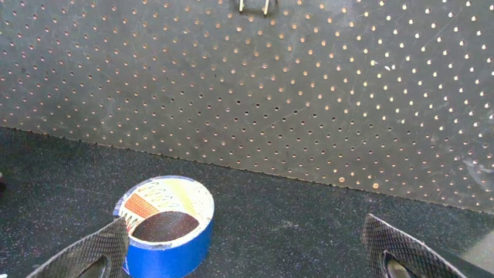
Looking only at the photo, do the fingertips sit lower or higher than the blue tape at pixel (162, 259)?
higher
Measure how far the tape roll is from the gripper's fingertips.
19.5 cm
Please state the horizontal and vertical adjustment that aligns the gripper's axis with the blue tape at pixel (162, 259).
6.8 cm left, then 10.5 cm down
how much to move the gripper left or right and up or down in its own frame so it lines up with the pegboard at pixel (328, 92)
9.9 cm right, then 2.2 cm down
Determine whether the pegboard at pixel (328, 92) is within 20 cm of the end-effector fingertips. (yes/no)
no
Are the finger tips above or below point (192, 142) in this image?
below
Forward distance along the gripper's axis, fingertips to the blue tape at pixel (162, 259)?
5.8 cm
